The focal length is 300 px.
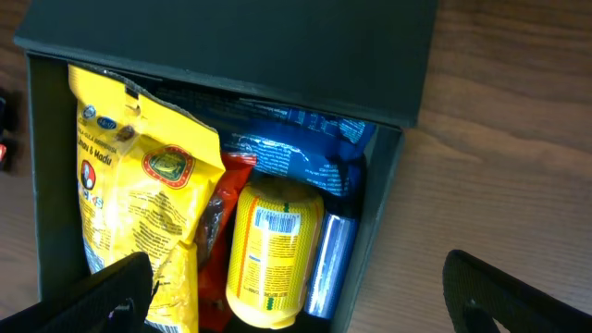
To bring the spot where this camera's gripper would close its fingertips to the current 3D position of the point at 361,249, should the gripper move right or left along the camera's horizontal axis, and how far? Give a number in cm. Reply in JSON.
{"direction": "right", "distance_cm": 3.7}

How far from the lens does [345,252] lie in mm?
190

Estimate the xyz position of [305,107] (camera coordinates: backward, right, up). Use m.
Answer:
(-0.137, 0.006, 0.026)

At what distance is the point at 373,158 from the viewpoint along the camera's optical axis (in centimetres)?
20.1

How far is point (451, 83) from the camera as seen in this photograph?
0.19m

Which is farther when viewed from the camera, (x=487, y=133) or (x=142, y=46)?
(x=487, y=133)

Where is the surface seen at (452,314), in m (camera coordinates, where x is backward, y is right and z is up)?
(-0.088, 0.047, -0.044)

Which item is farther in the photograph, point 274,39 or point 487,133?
point 487,133

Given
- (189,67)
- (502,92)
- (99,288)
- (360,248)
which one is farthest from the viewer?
(502,92)

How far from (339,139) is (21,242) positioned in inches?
12.87

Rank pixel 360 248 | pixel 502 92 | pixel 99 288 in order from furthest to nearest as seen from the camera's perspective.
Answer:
pixel 502 92 > pixel 360 248 > pixel 99 288

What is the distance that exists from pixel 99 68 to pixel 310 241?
15.9 cm

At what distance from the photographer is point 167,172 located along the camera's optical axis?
0.518 ft

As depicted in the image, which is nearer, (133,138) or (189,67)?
(189,67)

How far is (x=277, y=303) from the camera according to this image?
193 mm

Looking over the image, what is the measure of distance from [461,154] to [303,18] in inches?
5.53

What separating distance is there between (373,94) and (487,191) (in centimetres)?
13.5

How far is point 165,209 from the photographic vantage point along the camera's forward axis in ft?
0.55

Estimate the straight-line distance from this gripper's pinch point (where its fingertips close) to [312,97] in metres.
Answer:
0.08

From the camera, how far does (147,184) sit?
0.17 meters

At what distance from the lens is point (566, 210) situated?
0.20m

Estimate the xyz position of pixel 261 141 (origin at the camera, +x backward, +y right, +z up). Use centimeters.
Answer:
(-18.2, -1.9, 1.4)

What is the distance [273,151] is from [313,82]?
6.1cm

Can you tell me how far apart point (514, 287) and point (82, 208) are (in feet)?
0.72

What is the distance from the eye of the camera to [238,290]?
199 millimetres

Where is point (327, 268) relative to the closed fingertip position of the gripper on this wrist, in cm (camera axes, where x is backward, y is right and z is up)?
(-10.0, 2.3, -3.3)

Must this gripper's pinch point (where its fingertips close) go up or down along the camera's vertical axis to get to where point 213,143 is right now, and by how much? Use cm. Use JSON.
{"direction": "up", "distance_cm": 4.5}
